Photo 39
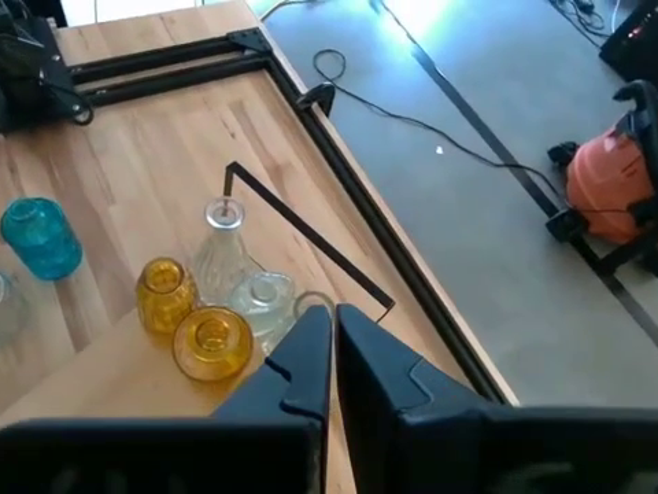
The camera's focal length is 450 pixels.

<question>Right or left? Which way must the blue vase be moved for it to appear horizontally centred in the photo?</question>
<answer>Right</answer>
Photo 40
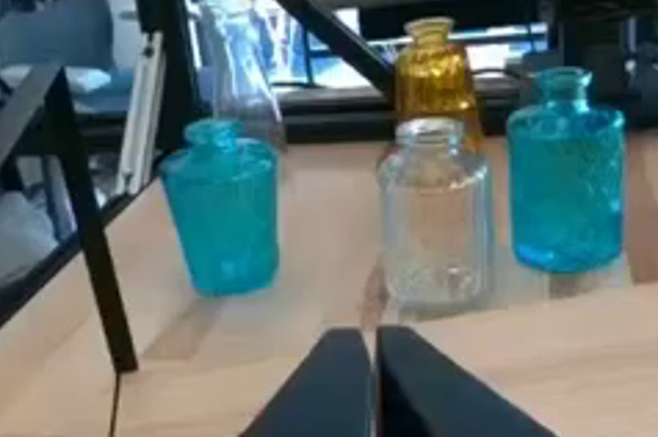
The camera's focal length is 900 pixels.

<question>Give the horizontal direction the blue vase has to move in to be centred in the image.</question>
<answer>Left</answer>
